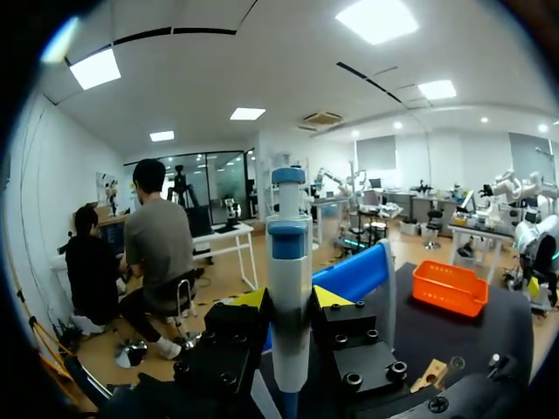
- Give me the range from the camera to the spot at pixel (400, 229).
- Around 3387 mm
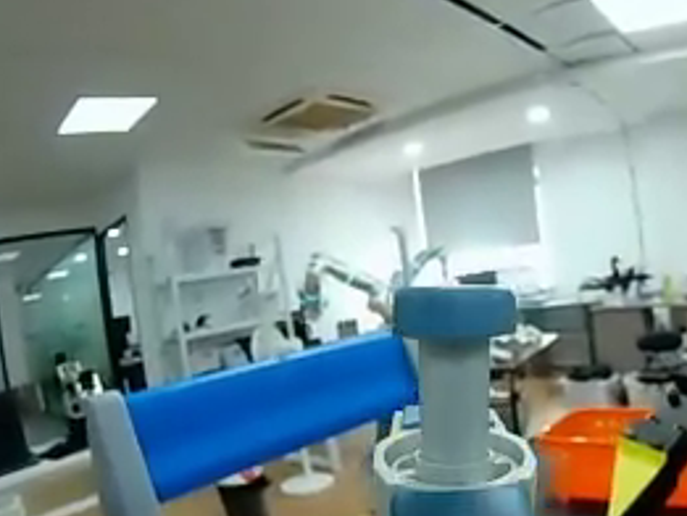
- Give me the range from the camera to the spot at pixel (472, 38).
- Around 3364 mm
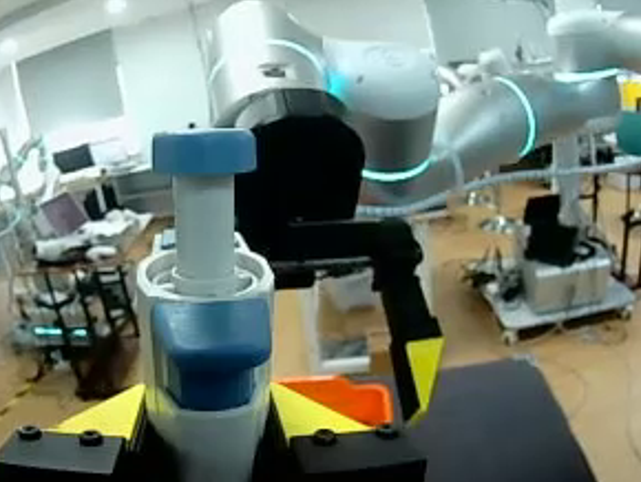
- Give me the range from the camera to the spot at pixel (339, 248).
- Around 259 mm
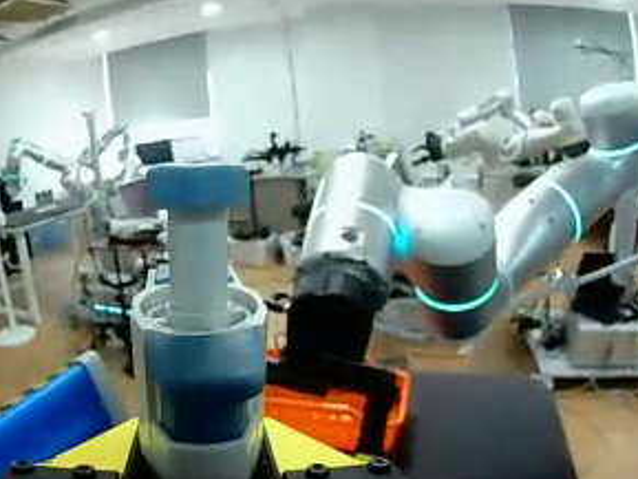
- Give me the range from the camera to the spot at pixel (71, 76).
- Around 5373 mm
